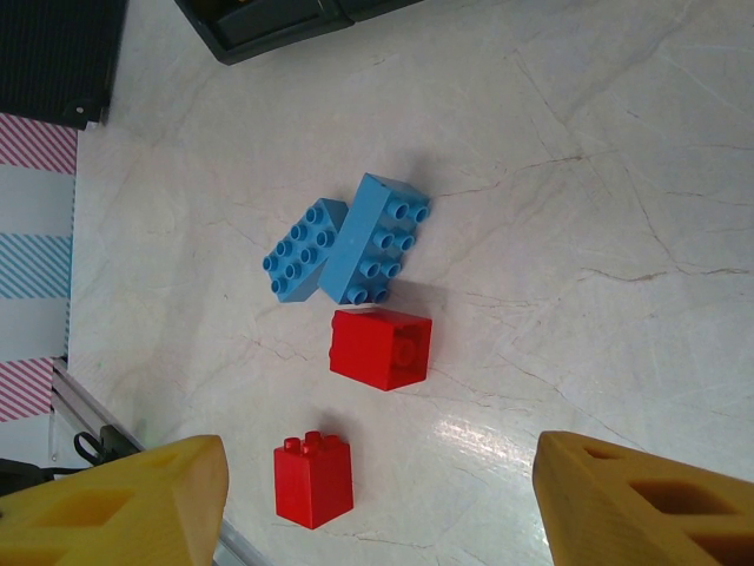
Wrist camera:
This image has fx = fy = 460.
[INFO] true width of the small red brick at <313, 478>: 1.7 inches
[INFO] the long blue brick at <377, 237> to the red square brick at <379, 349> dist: 2.1 inches
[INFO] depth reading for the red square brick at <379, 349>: 8.4 inches
